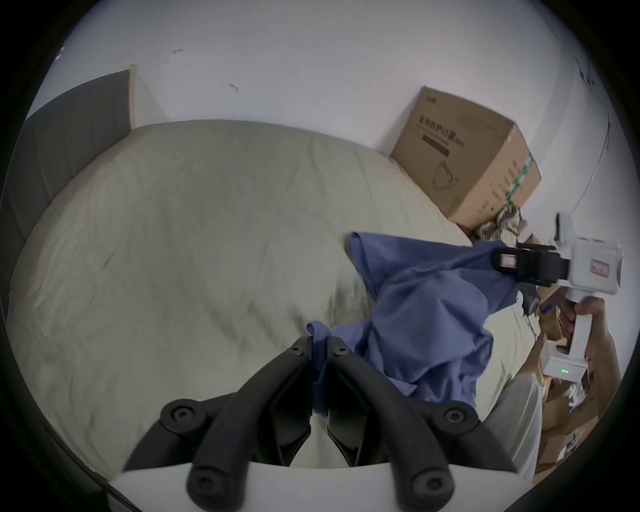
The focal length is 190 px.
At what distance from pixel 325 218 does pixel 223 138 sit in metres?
0.50

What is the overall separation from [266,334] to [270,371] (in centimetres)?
14.4

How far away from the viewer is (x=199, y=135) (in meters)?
0.50

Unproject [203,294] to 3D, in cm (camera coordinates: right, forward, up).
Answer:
(-14.7, 20.5, -4.7)

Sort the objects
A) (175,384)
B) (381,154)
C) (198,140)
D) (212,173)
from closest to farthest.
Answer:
(175,384) → (212,173) → (198,140) → (381,154)

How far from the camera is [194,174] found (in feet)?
1.13

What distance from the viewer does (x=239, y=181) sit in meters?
0.37

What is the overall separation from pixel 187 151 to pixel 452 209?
0.95m

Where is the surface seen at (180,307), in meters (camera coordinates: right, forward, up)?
(-0.170, 0.184, -0.062)

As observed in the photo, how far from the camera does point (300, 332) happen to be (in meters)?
0.22

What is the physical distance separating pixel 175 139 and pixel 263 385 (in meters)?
0.78

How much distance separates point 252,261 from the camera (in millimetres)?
257

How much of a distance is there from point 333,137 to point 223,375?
3.318ft

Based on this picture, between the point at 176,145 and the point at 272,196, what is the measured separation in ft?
1.44

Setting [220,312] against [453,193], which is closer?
[220,312]

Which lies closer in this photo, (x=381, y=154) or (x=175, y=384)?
(x=175, y=384)

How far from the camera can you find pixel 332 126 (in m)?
0.83

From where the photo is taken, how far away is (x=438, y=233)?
20.07 inches

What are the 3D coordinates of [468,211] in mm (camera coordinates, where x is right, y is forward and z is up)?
(608, 610, 186)

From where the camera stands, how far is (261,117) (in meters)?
0.73

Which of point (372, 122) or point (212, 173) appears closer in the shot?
point (212, 173)

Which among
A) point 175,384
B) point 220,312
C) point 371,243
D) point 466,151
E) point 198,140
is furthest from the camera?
point 466,151

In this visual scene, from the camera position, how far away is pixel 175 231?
0.24 m
